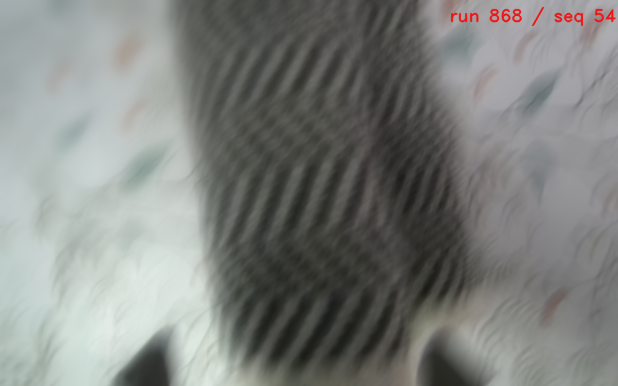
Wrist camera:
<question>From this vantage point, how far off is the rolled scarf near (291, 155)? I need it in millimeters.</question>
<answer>133 mm.</answer>
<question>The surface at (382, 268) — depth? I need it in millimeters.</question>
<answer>131 mm.</answer>
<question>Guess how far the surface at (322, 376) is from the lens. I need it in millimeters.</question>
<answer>130 mm.</answer>
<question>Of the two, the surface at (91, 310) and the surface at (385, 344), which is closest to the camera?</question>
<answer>The surface at (385, 344).</answer>
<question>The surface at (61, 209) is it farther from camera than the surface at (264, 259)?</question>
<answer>Yes.</answer>
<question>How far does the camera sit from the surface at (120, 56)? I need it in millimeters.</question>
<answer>207 mm.</answer>
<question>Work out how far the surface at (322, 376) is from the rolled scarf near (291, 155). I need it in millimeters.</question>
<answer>73 mm.</answer>
